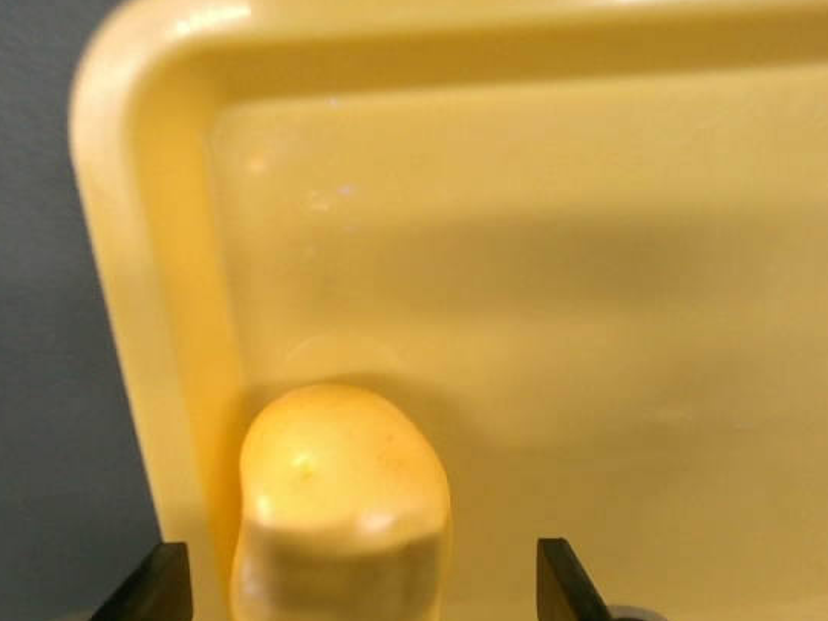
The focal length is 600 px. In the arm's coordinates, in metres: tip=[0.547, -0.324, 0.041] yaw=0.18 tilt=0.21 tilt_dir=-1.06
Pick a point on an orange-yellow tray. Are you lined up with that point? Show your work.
Orange-yellow tray: pixel (138, 288)
Where the gripper would land: (365, 579)
Gap right in the image ≈ -0.058 m
Gap up in the image ≈ 0.080 m
Image right, in the arm's axes = (cos(yaw), sin(yaw)) = (cos(0.18), sin(0.18)) = (0.984, 0.179)
Image up, in the arm's axes = (-sin(yaw), cos(yaw)) = (-0.179, 0.984)
Move = gap right · image right + gap up · image up = -0.058 · (0.984, 0.179) + 0.080 · (-0.179, 0.984) = (-0.071, 0.068) m
New position = tip + move = (0.547, -0.324) + (-0.071, 0.068) = (0.476, -0.256) m
Distance to move = √((-0.071)² + 0.068²) = 0.098 m
Lined up (within 0.02 m)? 0.098 ≥ 0.02, so no
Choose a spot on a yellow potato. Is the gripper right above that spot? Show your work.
Yellow potato: pixel (345, 500)
Where the gripper would land: (365, 579)
Gap right in the image ≈ -0.005 m
Gap up in the image ≈ 0.025 m
Image right, in the arm's axes = (cos(yaw), sin(yaw)) = (cos(0.18), sin(0.18)) = (0.984, 0.179)
Image up, in the arm's axes = (-sin(yaw), cos(yaw)) = (-0.179, 0.984)
Move = gap right · image right + gap up · image up = -0.005 · (0.984, 0.179) + 0.025 · (-0.179, 0.984) = (-0.009, 0.024) m
New position = tip + move = (0.547, -0.324) + (-0.009, 0.024) = (0.538, -0.300) m
Distance to move = √((-0.009)² + 0.024²) = 0.026 m
Lined up (within 0.02 m)? 0.026 ≥ 0.02, so no
